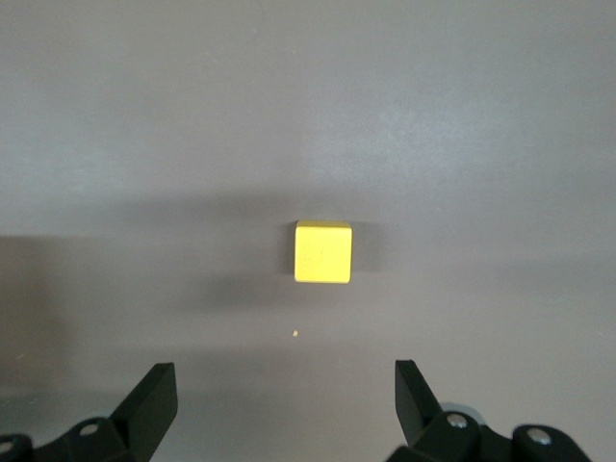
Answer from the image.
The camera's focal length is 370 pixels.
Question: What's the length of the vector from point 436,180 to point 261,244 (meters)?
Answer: Roughly 0.181m.

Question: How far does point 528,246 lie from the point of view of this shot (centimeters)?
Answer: 35.9cm, roughly.

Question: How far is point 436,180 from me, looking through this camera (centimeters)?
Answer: Maybe 35.4cm.

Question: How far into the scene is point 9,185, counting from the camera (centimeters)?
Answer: That's 37.5cm.

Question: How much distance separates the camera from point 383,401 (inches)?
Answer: The depth is 15.5in.

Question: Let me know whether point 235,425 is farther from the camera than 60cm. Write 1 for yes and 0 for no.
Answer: 0

